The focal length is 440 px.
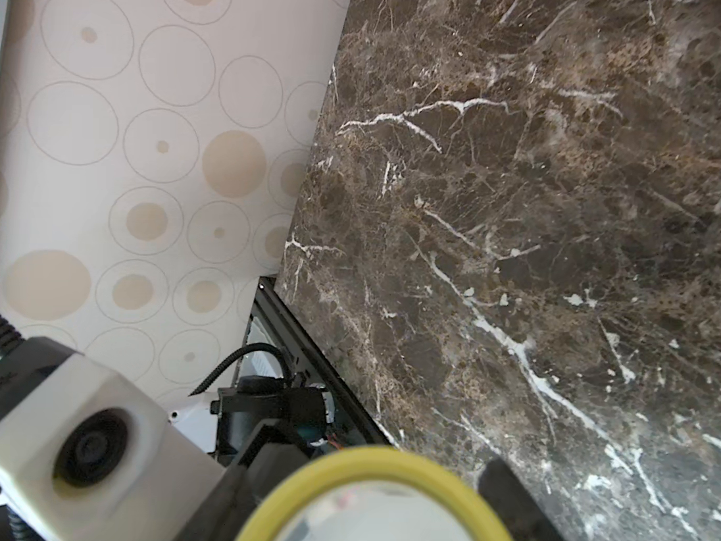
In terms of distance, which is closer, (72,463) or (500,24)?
(72,463)

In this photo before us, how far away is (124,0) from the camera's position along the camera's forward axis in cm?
56.4

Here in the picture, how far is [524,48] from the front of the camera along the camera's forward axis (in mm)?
383

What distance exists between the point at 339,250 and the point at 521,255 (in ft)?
0.948

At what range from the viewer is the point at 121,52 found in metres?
0.584

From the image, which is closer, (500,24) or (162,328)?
(500,24)

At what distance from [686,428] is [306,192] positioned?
0.561 metres

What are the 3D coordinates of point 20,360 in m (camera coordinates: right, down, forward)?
(-0.095, 0.023, 0.126)

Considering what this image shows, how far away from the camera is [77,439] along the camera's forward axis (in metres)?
0.123

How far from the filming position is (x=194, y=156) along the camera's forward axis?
681 millimetres

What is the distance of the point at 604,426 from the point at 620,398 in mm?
22

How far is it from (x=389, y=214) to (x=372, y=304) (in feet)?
0.335

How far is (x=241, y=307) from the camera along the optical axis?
2.679 ft

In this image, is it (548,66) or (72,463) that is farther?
(548,66)

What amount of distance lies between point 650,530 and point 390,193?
0.366m

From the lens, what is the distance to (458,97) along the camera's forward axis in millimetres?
445

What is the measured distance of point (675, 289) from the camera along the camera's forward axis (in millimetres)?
276

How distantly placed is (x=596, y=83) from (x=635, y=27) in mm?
41

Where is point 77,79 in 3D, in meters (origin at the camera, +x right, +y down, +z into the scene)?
(-0.374, -0.238, 0.573)

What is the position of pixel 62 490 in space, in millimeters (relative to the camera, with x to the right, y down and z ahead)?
(-78, 53, 121)

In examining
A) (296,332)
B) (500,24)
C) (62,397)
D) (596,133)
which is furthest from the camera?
(296,332)

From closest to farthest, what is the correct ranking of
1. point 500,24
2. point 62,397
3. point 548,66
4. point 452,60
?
point 62,397, point 548,66, point 500,24, point 452,60

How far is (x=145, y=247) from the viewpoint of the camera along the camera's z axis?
2.284 feet
